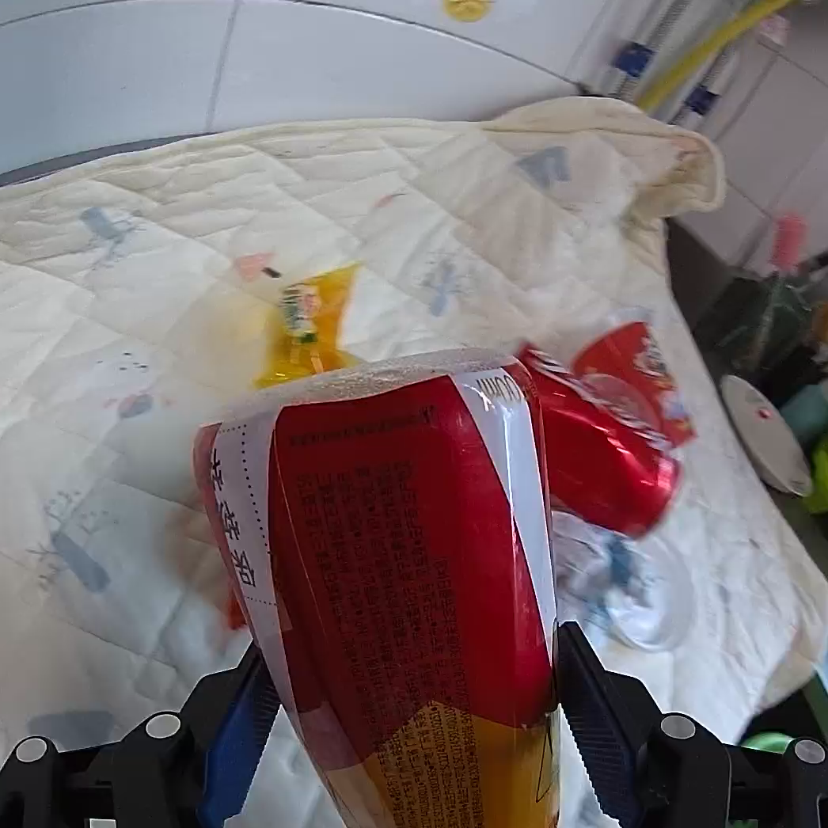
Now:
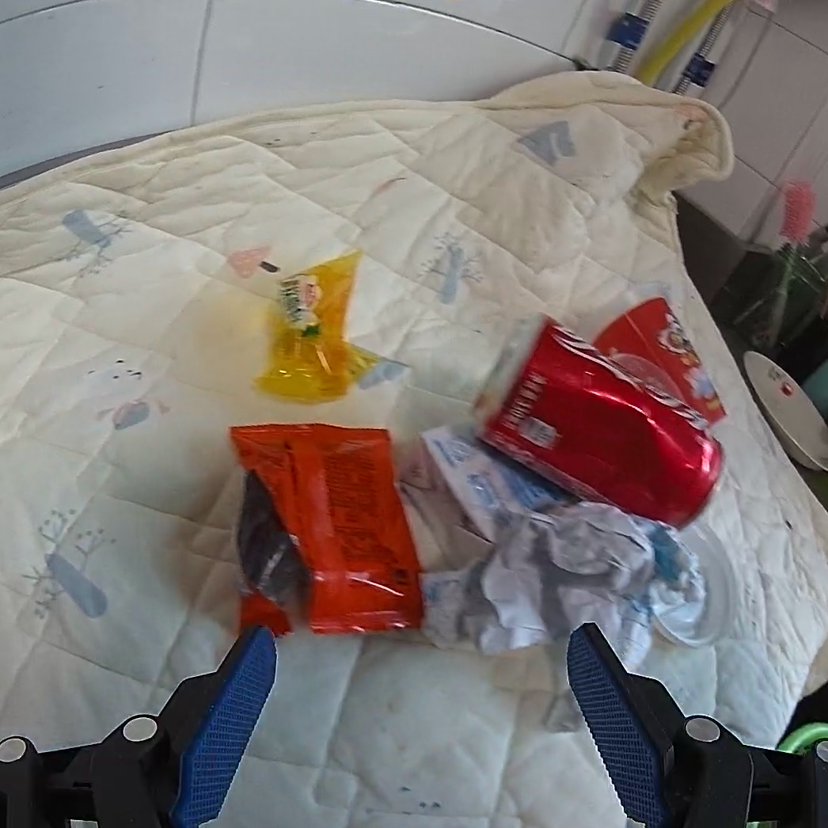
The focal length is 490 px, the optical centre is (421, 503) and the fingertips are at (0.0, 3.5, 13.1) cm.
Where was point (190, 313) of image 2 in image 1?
[196, 313]
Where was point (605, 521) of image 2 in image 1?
[565, 528]
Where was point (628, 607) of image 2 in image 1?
[585, 609]
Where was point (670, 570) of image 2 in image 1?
[624, 577]
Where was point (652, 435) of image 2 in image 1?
[613, 453]
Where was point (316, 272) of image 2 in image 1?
[316, 283]
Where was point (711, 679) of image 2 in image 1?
[666, 683]
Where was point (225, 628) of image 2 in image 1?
[217, 609]
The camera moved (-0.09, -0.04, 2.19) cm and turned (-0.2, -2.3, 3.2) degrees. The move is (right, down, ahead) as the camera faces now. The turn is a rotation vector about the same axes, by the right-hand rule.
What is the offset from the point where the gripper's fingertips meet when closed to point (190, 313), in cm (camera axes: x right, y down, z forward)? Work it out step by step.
Match in image 1: (196, 313)
Lens distortion: too large to triangulate
Estimated depth ~ 26.3 cm
Right of the camera ~ -14.4 cm
Down from the camera ~ -11.8 cm
From the fingertips = (right, down, depth) - fingertips = (-14.4, -11.8, 26.3) - (0.0, 3.5, 13.1) = (-14.4, -15.3, 13.2) cm
Would the fingertips close on that exact spot? no
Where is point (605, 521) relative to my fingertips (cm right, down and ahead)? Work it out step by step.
Match in image 1: (565, 528)
Lens distortion: too large to triangulate
Estimated depth ~ 18.6 cm
Right of the camera ~ 7.3 cm
Down from the camera ~ 0.7 cm
From the fingertips = (right, down, depth) - fingertips = (7.3, 0.7, 18.6) - (0.0, 3.5, 13.1) = (7.3, -2.8, 5.5) cm
Would the fingertips close on that exact spot? no
